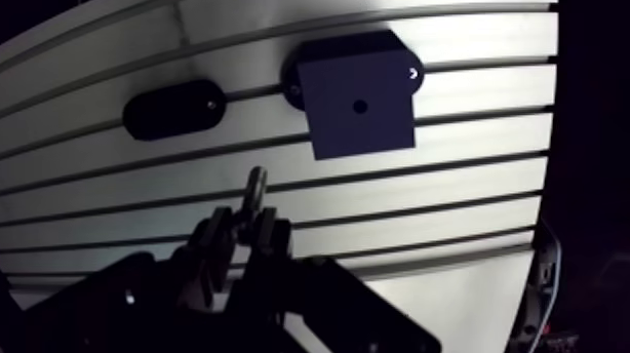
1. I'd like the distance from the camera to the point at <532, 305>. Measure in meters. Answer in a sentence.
The point at <532, 305> is at a depth of 0.460 m.
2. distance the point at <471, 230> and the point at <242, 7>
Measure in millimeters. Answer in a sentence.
The distance from the point at <471, 230> to the point at <242, 7> is 325 mm.
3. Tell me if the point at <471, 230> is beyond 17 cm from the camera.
yes
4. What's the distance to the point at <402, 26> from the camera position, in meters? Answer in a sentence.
Measured from the camera, the point at <402, 26> is 0.300 m away.
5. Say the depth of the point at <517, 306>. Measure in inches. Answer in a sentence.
The camera is separated from the point at <517, 306> by 18.2 in.
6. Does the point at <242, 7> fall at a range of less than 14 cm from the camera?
no
